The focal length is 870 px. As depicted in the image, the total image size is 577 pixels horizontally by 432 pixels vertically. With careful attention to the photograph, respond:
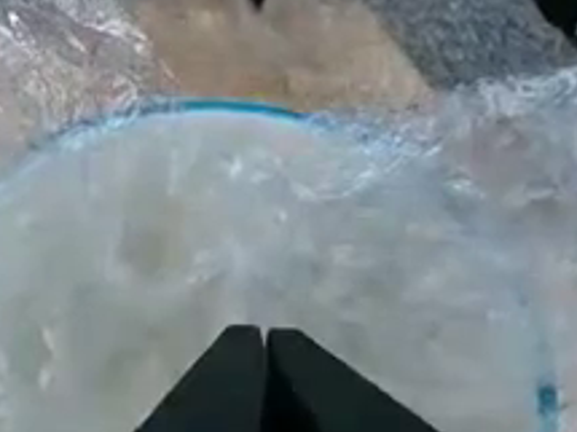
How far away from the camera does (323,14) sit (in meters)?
0.336

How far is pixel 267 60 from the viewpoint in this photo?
1.046ft

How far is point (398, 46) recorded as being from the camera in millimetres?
332

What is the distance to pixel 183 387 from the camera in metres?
0.086

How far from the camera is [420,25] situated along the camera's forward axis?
341 millimetres

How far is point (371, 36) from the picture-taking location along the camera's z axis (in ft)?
1.092
